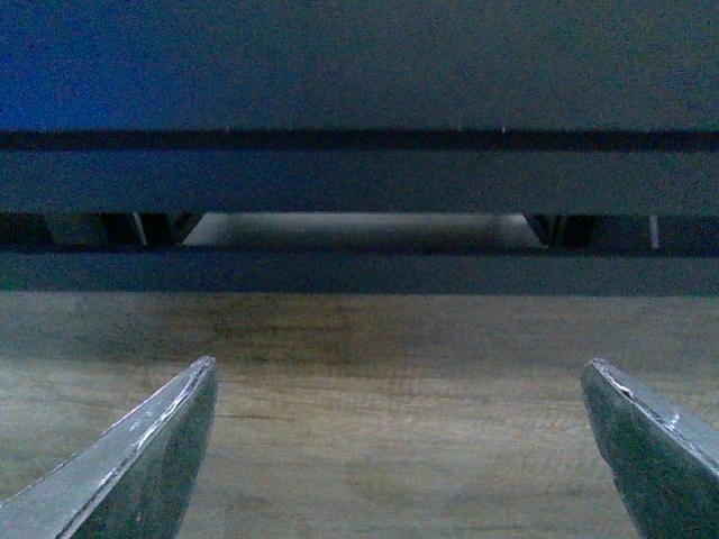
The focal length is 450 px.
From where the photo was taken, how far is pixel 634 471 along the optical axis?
83 mm

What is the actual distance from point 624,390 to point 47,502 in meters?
0.097

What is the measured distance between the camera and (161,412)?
0.078 metres

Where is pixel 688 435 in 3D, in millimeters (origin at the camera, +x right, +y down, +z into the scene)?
(54, 26, 73)

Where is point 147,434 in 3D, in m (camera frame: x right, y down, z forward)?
(-0.035, 0.026, 0.073)

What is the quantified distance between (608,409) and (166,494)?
0.086m

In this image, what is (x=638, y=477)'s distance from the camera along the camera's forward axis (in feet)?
0.270

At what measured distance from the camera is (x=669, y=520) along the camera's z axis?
0.076 m

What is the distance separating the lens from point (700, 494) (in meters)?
0.069

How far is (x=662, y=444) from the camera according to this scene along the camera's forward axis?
7.6 cm

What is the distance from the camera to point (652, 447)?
0.258ft

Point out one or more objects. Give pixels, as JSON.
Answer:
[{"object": "wooden floor", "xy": [393, 427]}]

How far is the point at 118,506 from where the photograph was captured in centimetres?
6.6
